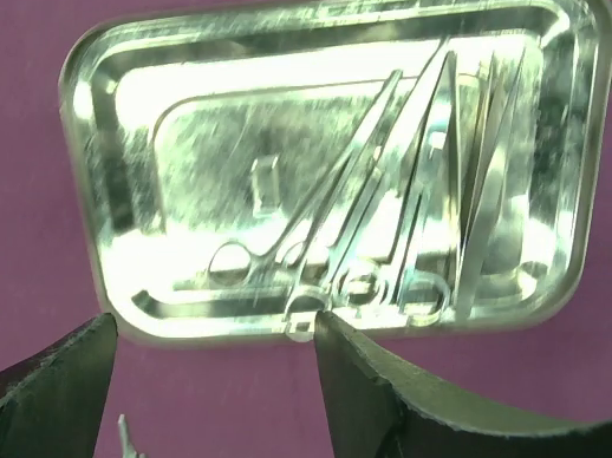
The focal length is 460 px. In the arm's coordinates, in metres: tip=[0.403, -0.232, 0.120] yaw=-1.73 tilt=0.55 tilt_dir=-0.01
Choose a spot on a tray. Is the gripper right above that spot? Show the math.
Tray: at (206, 119)
Where the gripper would land: (240, 233)
Error right in the image ≈ -0.017 m
Error up in the image ≈ 0.058 m
Image right, in the arm's axes = (cos(yaw), sin(yaw)) = (cos(-1.73), sin(-1.73)) = (-0.159, -0.987)
Image up, in the arm's axes = (-sin(yaw), cos(yaw)) = (0.987, -0.159)
Move = error right × image right + error up × image up = -0.017 × (-0.159, -0.987) + 0.058 × (0.987, -0.159) = (0.060, 0.008) m
Target = tip + move = (0.403, -0.232) + (0.060, 0.008) = (0.463, -0.224) m
Length of the move = √(0.060² + 0.008²) = 0.061 m
Lined up (within 0.02 m)? 0.061 ≥ 0.02, so no
